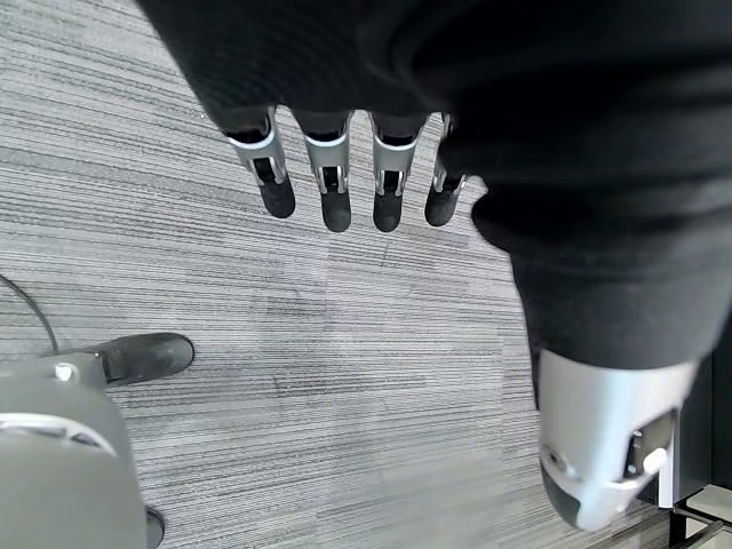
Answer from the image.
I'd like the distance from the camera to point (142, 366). 44.8cm.
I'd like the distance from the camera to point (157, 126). 50.4cm.
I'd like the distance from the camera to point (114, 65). 48.1cm.
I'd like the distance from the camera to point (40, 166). 44.8cm.
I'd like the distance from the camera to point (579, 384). 7.7cm.
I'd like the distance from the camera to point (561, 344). 7.5cm.
